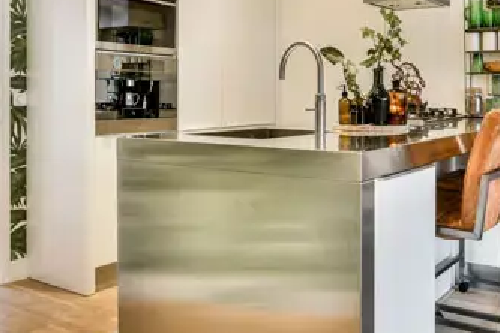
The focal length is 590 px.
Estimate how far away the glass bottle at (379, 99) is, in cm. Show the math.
Opposite edges: (378, 65), (378, 125)
Physical size ≈ 23.9 cm
Size in the image = 125 - 65 = 60 px
Depth = focal length × physical size / size in the image = 590 × 23.9 / 60 = 235.0 cm
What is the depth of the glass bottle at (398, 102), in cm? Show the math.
Opposite edges: (398, 74), (397, 124)
Physical size ≈ 21.4 cm
Size in the image = √((398 - 397)² + (124 - 74)²) = 50 px
Depth = focal length × physical size / size in the image = 590 × 21.4 / 50 = 252.5 cm
